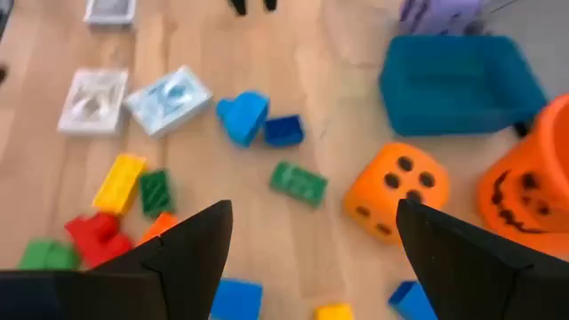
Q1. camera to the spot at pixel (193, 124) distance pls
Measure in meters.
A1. It's about 0.375 meters away.

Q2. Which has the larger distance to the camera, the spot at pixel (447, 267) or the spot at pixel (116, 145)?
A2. The spot at pixel (116, 145) is the farther one.

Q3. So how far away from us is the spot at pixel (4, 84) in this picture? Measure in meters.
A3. It's about 0.377 meters away.

